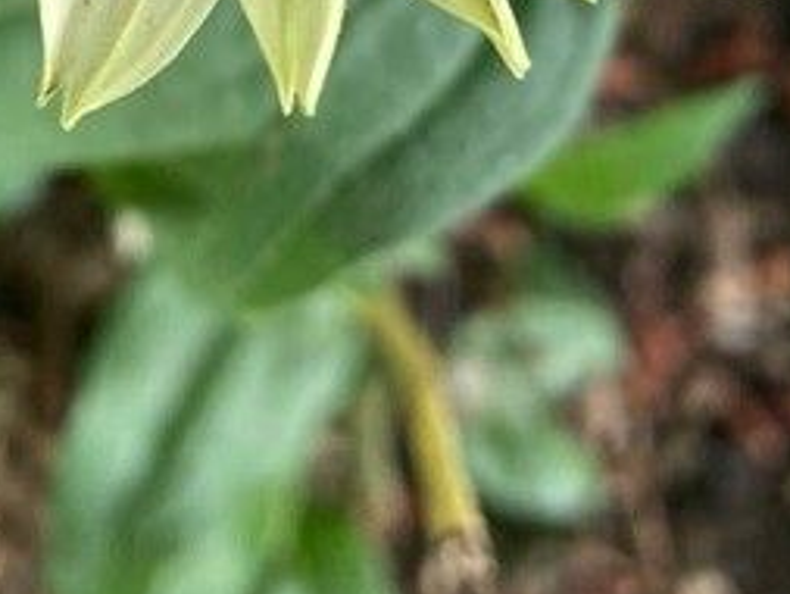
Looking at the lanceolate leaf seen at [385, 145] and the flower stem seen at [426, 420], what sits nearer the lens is the lanceolate leaf.
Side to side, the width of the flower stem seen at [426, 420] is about 0.4 centimeters.
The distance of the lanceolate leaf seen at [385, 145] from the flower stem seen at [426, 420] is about 7.4 centimeters.
